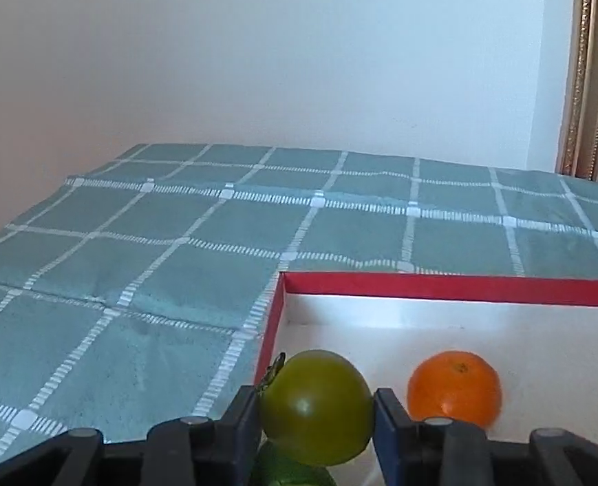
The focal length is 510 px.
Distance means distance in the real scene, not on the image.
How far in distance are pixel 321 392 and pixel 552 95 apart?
2.640ft

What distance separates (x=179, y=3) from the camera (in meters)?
0.72

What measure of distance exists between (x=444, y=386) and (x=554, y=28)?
75.0cm

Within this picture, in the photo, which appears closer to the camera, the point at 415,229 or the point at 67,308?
the point at 67,308

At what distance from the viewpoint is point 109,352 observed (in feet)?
0.93

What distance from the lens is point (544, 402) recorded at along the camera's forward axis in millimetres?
237

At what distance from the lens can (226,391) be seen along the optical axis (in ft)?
0.84

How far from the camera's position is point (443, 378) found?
0.687ft

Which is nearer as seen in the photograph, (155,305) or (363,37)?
(155,305)

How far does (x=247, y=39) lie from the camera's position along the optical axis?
2.475 ft

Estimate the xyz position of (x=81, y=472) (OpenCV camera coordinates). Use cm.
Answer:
(-3.8, 3.9, 7.7)

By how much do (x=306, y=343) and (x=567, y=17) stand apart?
0.71m

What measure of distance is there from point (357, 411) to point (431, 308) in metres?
0.17

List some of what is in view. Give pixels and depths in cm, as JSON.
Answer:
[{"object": "green round fruit", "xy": [317, 406], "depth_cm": 12.8}, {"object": "red box", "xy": [498, 290], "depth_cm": 29.0}]

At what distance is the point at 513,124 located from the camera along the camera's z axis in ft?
2.71

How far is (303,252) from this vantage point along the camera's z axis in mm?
394

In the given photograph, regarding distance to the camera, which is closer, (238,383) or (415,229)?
(238,383)

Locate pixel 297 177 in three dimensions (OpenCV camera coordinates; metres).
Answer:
(-0.002, -0.071, 0.551)
